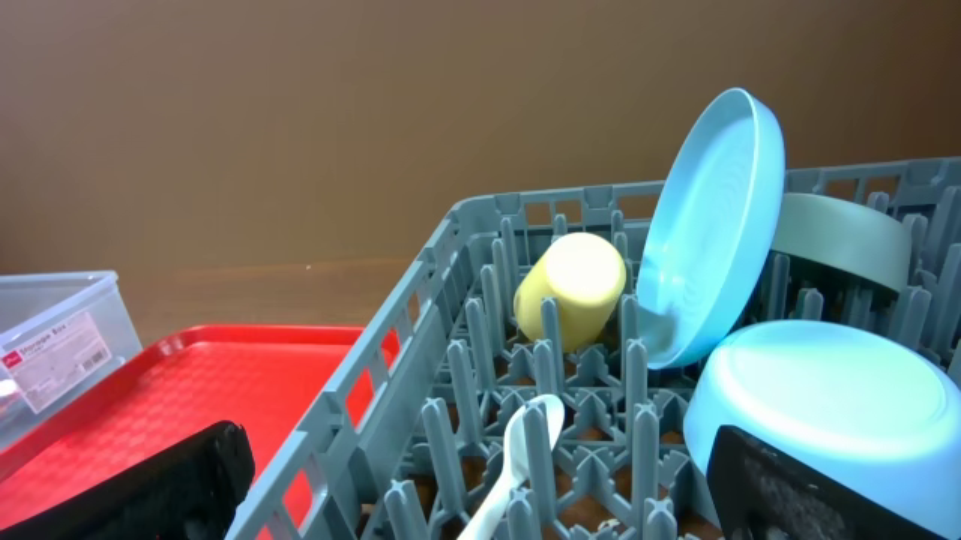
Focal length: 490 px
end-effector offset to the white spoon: right 2.1 centimetres, down 14.4 centimetres, forward 12.8 centimetres
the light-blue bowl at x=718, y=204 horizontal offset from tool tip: right 16.7 centimetres
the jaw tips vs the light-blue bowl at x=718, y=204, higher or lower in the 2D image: lower
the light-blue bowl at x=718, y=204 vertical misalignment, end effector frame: down 2.9 centimetres
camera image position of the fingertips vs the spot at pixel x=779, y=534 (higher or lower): higher
